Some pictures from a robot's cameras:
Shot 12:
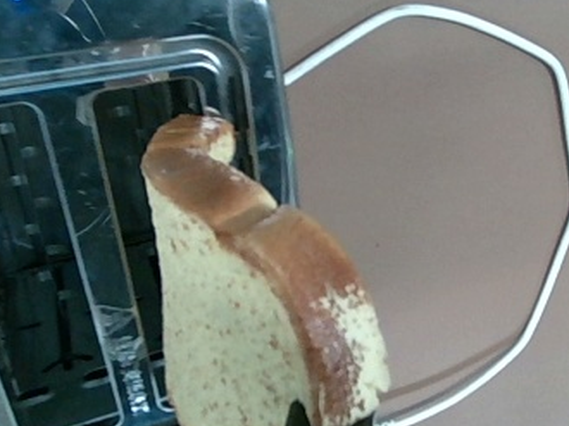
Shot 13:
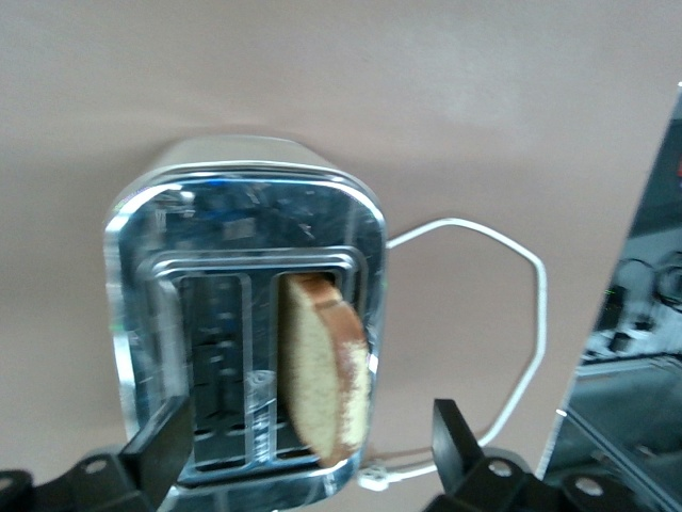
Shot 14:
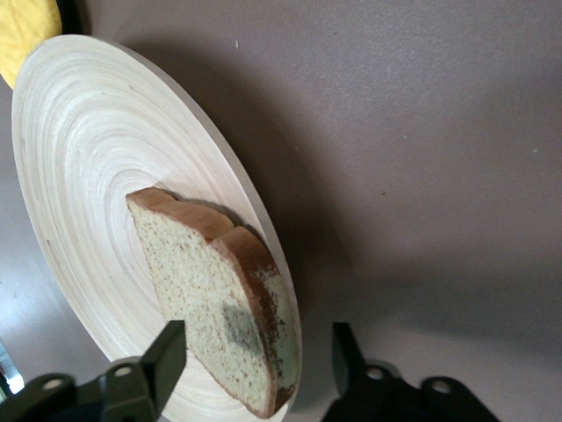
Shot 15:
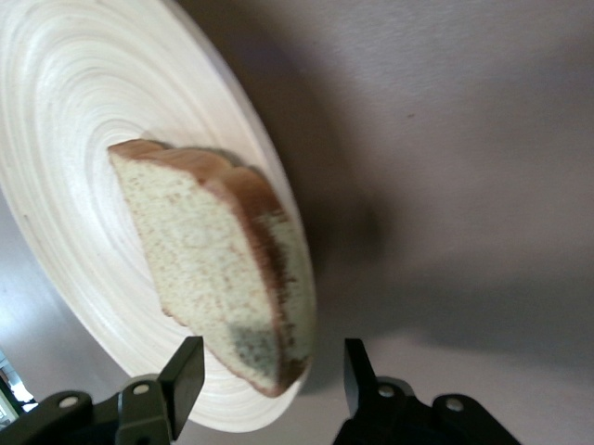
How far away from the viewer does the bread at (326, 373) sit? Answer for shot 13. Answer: about 219 millimetres
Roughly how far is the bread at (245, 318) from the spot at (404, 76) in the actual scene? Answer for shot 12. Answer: about 337 millimetres
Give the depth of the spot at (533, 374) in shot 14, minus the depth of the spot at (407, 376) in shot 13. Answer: -375 millimetres
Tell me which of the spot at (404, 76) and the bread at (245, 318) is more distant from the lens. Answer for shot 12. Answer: the spot at (404, 76)
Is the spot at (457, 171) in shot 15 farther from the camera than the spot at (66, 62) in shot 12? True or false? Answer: false
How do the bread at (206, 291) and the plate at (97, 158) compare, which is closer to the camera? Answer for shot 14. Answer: the bread
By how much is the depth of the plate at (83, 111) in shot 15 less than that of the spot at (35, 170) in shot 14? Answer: 67 millimetres
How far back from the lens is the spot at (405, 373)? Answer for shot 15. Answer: about 181 millimetres
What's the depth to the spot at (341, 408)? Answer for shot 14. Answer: about 87 millimetres
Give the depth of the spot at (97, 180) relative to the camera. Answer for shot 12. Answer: about 237 millimetres
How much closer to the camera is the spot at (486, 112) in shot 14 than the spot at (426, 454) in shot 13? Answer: 462 millimetres
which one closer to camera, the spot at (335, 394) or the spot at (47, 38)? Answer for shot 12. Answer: the spot at (335, 394)
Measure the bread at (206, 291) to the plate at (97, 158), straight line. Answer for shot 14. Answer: about 142 millimetres
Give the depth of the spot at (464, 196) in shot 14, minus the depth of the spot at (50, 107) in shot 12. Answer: -88 millimetres
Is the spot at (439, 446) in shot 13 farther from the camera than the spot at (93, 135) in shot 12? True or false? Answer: false
